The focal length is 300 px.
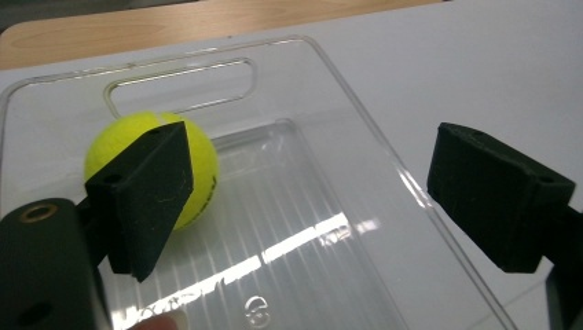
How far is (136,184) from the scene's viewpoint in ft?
0.23

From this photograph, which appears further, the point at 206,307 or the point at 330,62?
the point at 330,62

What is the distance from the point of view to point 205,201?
0.526 ft

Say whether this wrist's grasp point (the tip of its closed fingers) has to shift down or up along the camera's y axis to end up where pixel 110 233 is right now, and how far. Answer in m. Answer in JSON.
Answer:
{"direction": "down", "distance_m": 0.020}

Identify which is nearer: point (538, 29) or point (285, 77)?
point (285, 77)

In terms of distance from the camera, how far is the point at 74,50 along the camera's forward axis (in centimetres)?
29.6

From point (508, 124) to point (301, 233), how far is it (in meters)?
0.23

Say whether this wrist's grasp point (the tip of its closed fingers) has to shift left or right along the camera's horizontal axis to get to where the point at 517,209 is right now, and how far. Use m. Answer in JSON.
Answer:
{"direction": "right", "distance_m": 0.048}

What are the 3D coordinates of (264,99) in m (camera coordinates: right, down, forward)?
(-0.022, -0.055, 0.249)

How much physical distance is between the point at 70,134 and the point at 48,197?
4.8 centimetres

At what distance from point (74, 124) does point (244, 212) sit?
0.454 feet

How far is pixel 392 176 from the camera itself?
224 mm

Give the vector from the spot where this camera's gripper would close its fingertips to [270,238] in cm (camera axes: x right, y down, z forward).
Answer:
(-1.8, 5.0, 7.8)

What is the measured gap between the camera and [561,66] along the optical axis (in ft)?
1.10

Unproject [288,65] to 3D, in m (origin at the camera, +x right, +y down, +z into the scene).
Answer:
(-0.003, -0.092, 0.275)

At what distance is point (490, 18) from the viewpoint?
37.3 cm

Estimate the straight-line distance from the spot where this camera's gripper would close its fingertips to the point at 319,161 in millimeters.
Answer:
116

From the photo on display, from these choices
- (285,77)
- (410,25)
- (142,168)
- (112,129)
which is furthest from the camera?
(410,25)

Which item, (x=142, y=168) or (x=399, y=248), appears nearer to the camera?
(x=142, y=168)

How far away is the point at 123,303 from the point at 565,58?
0.49 m

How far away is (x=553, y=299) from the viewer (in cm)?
6.0

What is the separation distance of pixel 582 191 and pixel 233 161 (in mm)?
281

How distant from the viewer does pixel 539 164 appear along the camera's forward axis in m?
0.07

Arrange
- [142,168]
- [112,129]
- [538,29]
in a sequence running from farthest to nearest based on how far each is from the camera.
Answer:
[538,29], [112,129], [142,168]

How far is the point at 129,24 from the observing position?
325 millimetres

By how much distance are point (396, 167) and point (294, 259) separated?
108 millimetres

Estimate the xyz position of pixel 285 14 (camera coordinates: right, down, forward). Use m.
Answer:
(-0.008, -0.184, 0.362)
